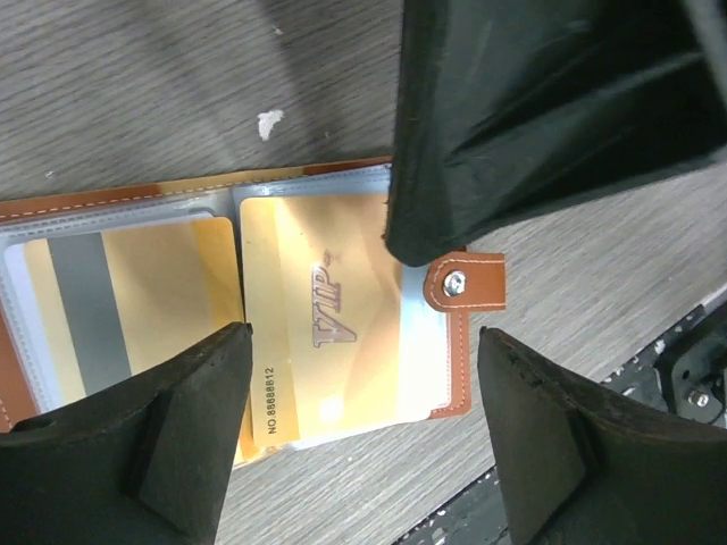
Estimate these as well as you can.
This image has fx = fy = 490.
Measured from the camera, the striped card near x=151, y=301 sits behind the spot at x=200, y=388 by four centimetres.
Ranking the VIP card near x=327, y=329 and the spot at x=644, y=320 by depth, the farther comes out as the spot at x=644, y=320.
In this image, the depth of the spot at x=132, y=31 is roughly thirteen centimetres.
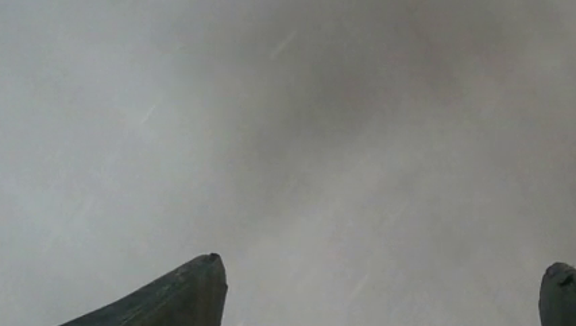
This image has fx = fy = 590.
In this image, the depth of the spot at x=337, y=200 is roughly twenty-three centimetres.
